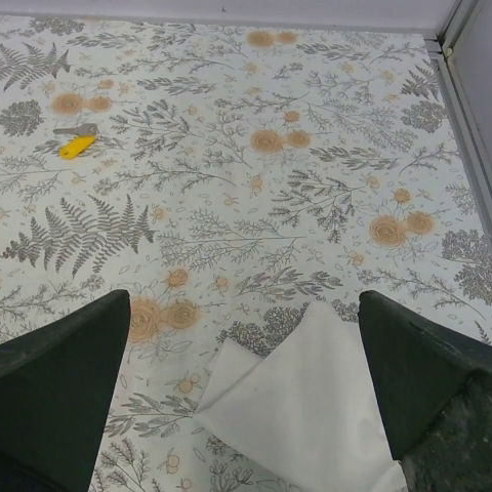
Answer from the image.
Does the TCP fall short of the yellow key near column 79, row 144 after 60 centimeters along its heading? no
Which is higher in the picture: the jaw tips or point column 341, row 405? The jaw tips are higher in the picture.
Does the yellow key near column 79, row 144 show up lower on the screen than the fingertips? No.
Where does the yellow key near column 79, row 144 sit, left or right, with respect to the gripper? The side of the gripper that the yellow key near column 79, row 144 is on is the left.
